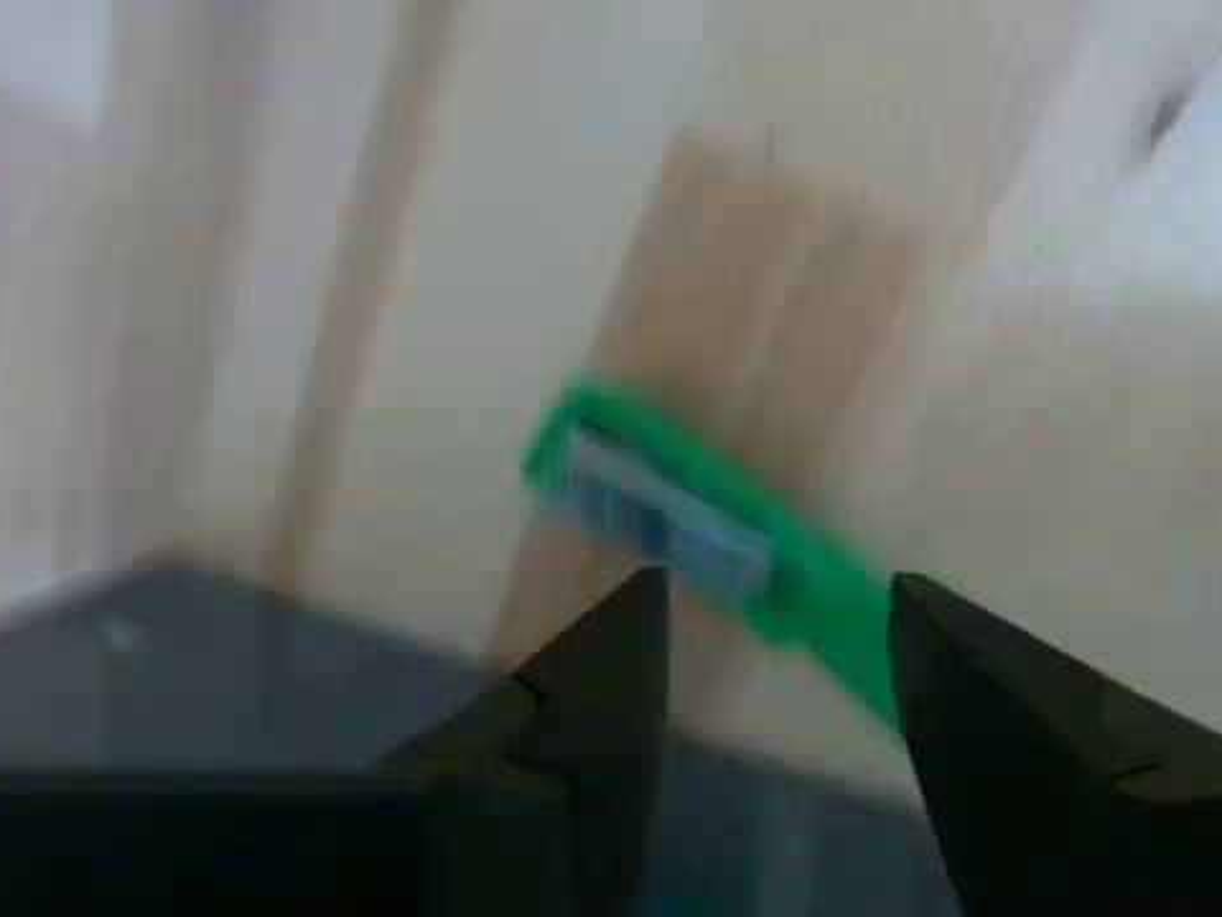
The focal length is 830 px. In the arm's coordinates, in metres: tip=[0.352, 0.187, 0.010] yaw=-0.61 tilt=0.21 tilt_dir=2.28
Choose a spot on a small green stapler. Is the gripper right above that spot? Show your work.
Small green stapler: pixel (701, 536)
Where the gripper would land: (792, 568)
Error right in the picture ≈ -0.012 m
Error up in the picture ≈ 0.007 m
Picture right, in the arm's axes = (cos(yaw), sin(yaw)) = (cos(-0.61), sin(-0.61)) = (0.820, -0.573)
Picture up, in the arm's axes = (-sin(yaw), cos(yaw)) = (0.573, 0.820)
Move = error right × picture right + error up × picture up = -0.012 × (0.820, -0.573) + 0.007 × (0.573, 0.820) = (-0.006, 0.013) m
New position = tip + move = (0.352, 0.187) + (-0.006, 0.013) = (0.346, 0.200) m
Distance to move = √((-0.006)² + 0.013²) = 0.014 m
Lined up (within 0.02 m)? 0.014 < 0.02, so yes
